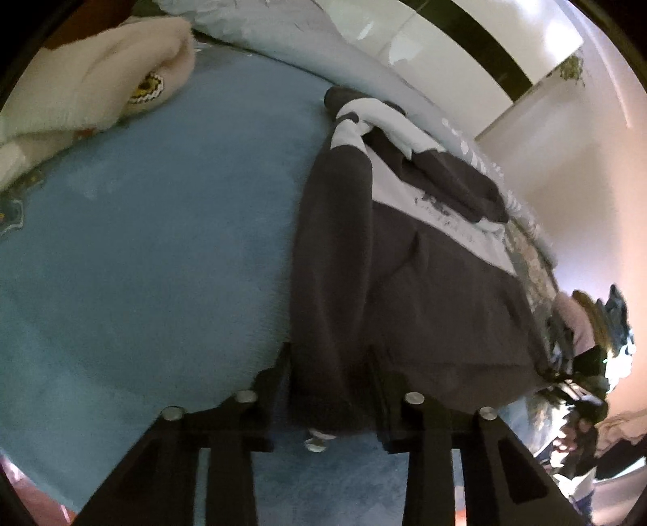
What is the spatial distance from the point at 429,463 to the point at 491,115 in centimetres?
219.9

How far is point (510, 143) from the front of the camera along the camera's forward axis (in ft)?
7.026

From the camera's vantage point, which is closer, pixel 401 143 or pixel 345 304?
pixel 345 304

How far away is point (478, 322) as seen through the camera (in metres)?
0.217

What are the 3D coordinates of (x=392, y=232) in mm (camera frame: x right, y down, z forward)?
(56, -45, 207)

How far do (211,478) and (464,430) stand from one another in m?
0.079

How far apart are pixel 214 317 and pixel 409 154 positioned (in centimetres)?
28.2

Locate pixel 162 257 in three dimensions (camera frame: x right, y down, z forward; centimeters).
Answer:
(-8.9, -1.4, 11.2)

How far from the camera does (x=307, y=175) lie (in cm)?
20.2

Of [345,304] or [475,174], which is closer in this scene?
[345,304]

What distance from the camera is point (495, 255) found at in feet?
1.079

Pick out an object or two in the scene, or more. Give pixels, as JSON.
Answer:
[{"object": "light blue quilt", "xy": [307, 52]}]

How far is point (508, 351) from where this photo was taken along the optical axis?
0.225 m

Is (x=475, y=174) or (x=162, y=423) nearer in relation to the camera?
(x=162, y=423)

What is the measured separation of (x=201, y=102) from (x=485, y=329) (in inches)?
15.41

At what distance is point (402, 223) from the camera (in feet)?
0.736

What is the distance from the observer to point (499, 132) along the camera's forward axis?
7.579 ft

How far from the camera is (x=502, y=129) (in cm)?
225.7
